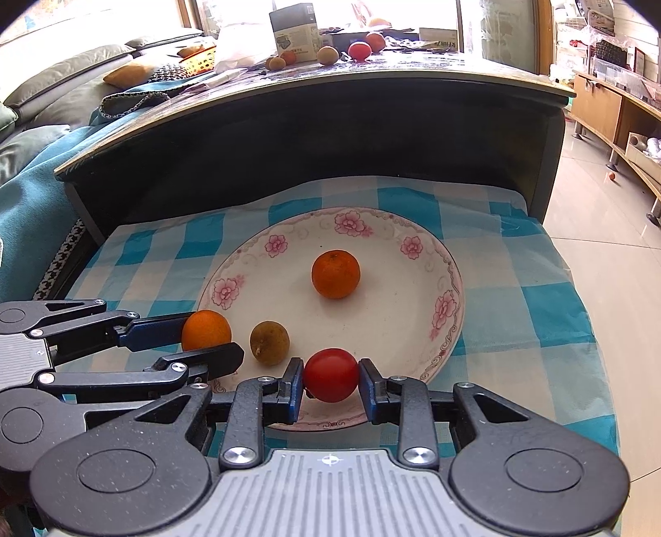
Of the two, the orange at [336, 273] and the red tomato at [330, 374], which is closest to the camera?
the red tomato
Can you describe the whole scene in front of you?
A white plate with round produce on and around it rests on a checked blue and white cloth, with black gripper fingers reaching in from the near side. Behind it is a dark curved piece of furniture with more items on top, with cushions to the left and a wooden cabinet on a tiled floor to the right.
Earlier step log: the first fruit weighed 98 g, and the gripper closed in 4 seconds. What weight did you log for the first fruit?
98 g
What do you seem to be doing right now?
I seem to be picking up or placing a piece of round red produce at the plate with a gripper.
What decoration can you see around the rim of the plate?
The rim has pink flowers and a fine scrolling border.
